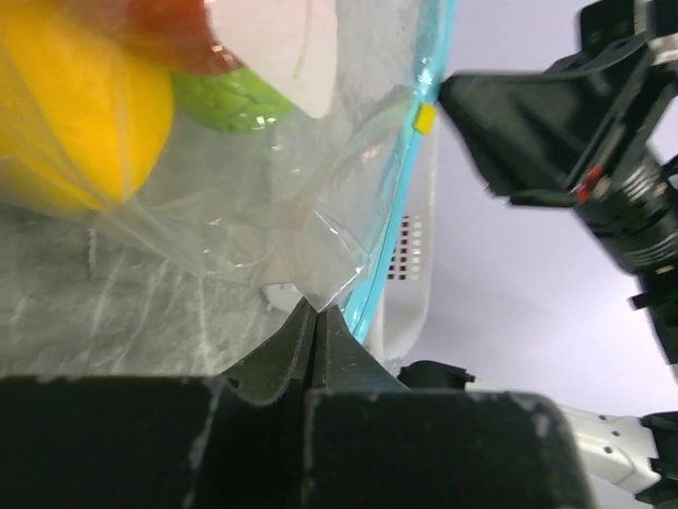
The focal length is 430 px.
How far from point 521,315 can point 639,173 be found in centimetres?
54.6

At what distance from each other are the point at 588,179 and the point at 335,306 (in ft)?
0.553

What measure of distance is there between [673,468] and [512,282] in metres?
0.373

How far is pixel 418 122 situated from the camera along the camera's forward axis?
0.675ft

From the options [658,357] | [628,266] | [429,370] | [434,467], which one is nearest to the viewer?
[434,467]

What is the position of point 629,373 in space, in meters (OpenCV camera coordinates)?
(0.476, 0.195, 0.697)

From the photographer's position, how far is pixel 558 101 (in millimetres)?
228

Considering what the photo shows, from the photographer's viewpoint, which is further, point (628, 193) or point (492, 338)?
point (492, 338)

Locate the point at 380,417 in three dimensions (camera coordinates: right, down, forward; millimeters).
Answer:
(3, 12, 32)

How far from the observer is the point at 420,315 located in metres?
0.477

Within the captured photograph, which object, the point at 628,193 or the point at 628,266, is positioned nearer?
the point at 628,193

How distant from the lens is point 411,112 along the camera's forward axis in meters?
0.201

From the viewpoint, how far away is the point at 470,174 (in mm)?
763

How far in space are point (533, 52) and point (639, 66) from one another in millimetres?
571

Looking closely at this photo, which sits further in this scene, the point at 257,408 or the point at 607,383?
the point at 607,383

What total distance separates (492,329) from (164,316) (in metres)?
0.652

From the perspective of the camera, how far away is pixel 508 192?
261mm

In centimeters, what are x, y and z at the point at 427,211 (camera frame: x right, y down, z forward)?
(10.8, -5.3, 52.4)

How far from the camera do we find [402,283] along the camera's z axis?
0.508 metres

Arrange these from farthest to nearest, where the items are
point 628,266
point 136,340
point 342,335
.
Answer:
point 628,266 → point 136,340 → point 342,335

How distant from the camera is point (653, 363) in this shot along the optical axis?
68.5cm

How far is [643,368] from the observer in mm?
690

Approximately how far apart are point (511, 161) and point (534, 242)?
0.557 m
